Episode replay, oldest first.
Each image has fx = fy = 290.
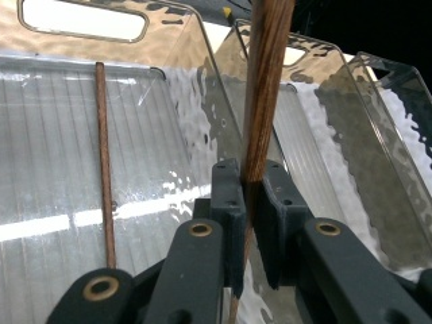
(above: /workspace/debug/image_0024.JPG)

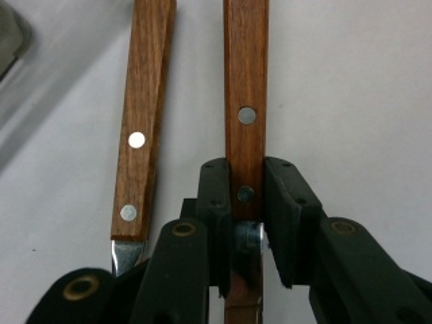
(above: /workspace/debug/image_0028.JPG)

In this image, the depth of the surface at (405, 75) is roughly 12.4 centimeters.
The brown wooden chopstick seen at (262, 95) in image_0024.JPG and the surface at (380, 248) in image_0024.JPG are 30.2 centimeters apart.
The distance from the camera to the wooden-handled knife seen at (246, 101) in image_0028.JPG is 8.6 centimeters.
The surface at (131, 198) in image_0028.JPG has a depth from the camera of 10.8 centimeters.
